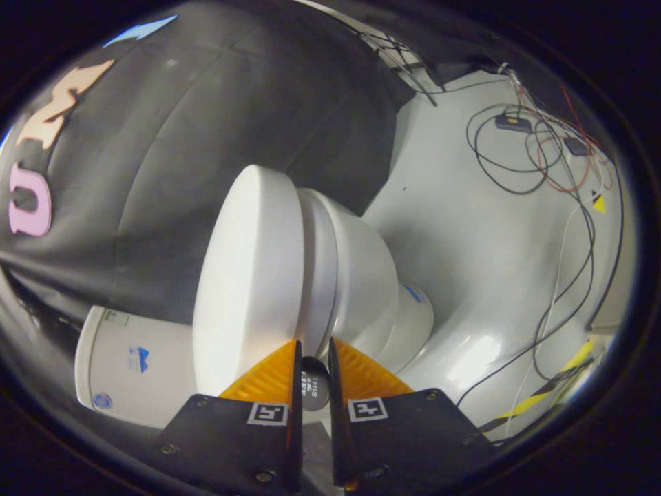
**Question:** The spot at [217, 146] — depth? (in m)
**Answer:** approx. 0.467 metres

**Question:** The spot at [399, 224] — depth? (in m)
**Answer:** approx. 0.555 metres

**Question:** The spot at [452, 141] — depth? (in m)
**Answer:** approx. 0.482 metres

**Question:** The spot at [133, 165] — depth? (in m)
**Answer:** approx. 0.386 metres

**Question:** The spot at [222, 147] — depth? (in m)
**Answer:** approx. 0.474 metres

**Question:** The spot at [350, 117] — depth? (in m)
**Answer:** approx. 0.556 metres

